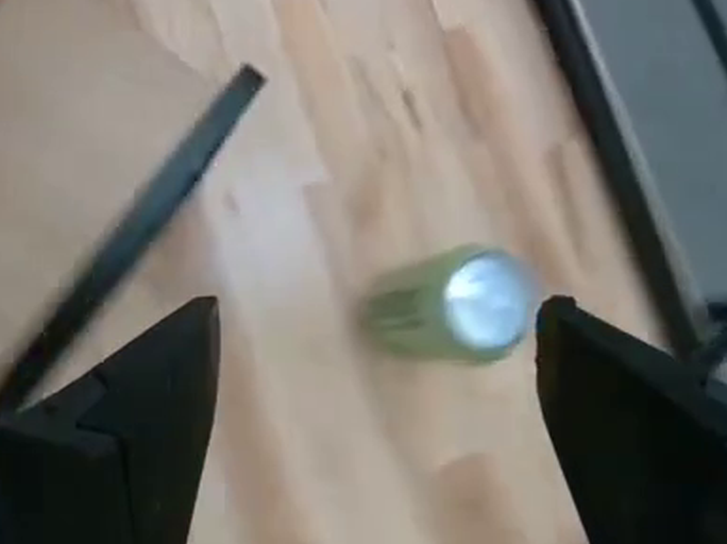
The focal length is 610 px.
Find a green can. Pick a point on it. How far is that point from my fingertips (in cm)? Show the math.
Where the fingertips would meet: at (381, 325), depth ≈ 10.9 cm
Green can: at (448, 310), depth ≈ 30.8 cm
Forward = object depth - fingertip depth = 30.8 - 10.9 = 19.9 cm
Right of the fingertips ≈ 5.3 cm
Down from the fingertips ≈ 2.7 cm
Total distance = √(forward² + right² + down²) = √(19.9² + 5.3² + 2.7²) = 20.8 cm
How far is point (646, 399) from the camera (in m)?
0.072
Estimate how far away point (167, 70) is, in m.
0.274
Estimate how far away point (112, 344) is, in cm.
37.6
